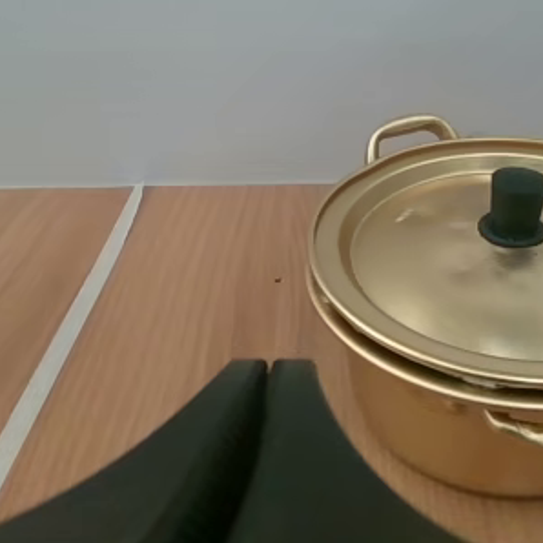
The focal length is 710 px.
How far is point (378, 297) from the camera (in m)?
0.269
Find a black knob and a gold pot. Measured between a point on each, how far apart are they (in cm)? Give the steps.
Black knob: at (516, 208), depth ~ 27.2 cm
Gold pot: at (527, 379), depth ~ 22.1 cm
Gap across the image ~ 5.4 cm
Depth gap = 27.2 - 22.1 = 5.1 cm
Straight-line distance = sqrt(gap across the image**2 + depth gap**2) = sqrt(5.4**2 + 5.1**2) = 7.4 cm
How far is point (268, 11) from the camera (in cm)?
44.4
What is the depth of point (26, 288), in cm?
40.1
